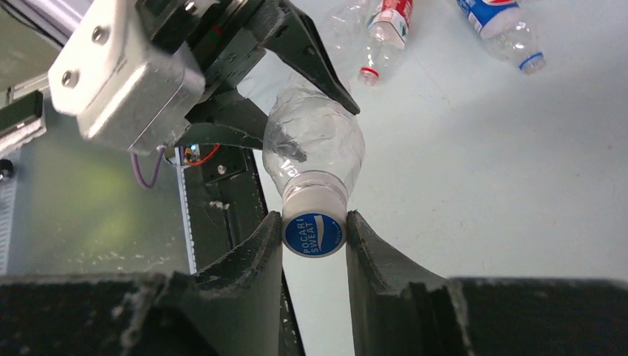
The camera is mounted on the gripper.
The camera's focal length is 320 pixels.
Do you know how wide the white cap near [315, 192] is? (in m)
0.026 meters
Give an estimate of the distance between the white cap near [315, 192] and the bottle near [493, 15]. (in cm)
47.6 centimeters
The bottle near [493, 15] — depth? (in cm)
45.7 centimeters
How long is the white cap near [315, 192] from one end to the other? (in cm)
3.9 centimeters
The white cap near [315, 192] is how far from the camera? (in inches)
5.4 inches
